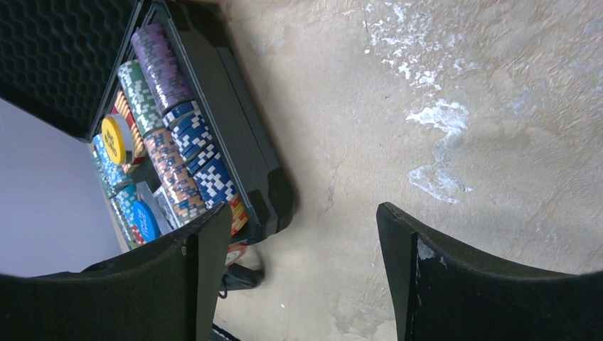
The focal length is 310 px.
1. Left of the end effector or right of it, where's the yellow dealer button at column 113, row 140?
left
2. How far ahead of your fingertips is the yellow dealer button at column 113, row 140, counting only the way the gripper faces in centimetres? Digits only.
14.7
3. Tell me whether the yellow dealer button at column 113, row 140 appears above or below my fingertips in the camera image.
above
